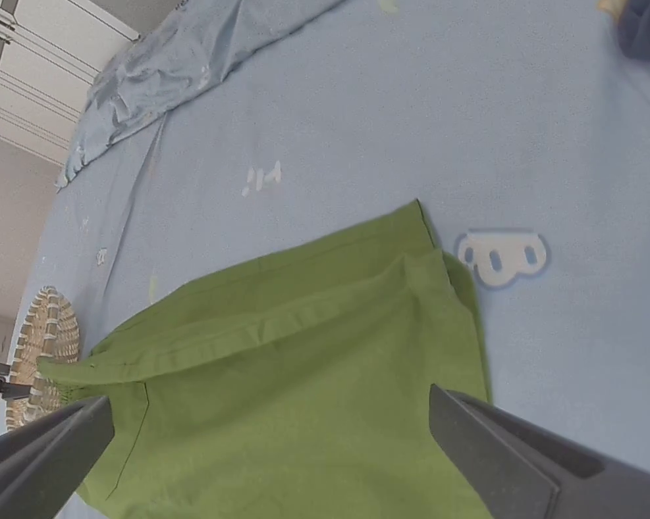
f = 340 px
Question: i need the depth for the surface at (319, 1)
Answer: Roughly 35.2 centimetres

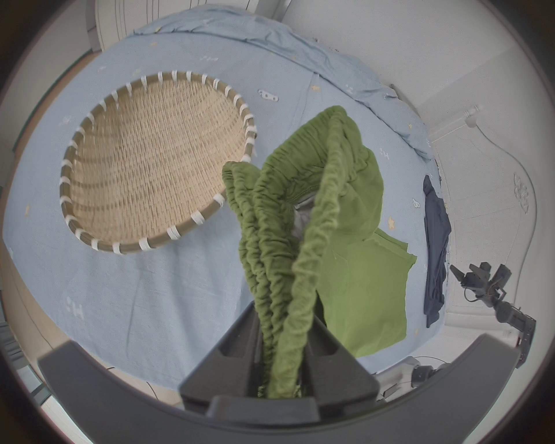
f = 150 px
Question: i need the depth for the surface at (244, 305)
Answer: Roughly 19.8 centimetres

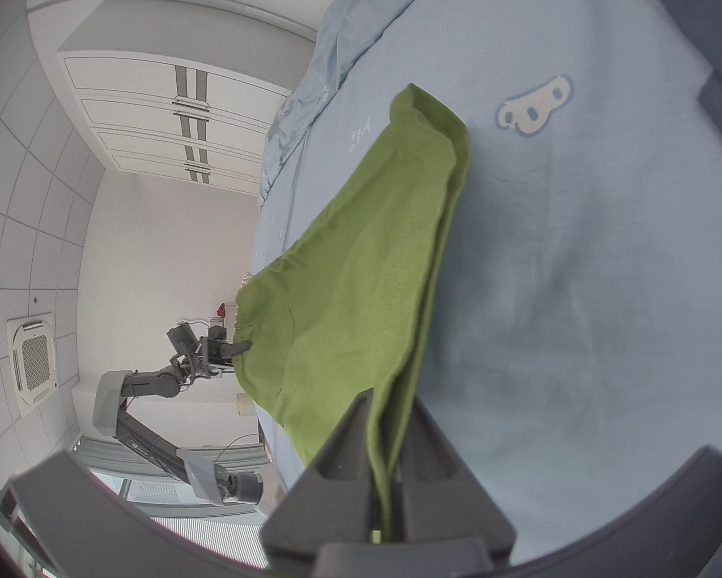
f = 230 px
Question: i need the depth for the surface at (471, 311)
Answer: Roughly 12.6 centimetres

